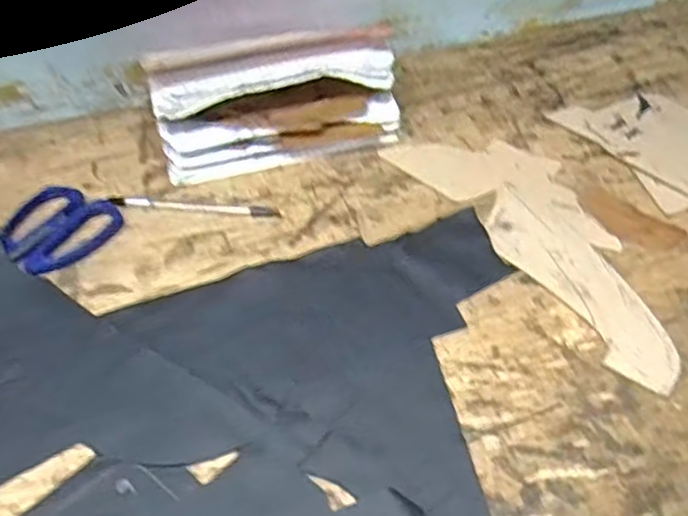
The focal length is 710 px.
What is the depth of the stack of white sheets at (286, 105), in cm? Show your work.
Opposite edges: (156, 122), (394, 74)
True size ≈ 20.1 cm
Size in pixels = √((394 − 156)² + (122 − 74)²) = 243 px
Distance from the camera = focal length × true size / size in pixels = 710 × 20.1 / 243 = 58.7 cm
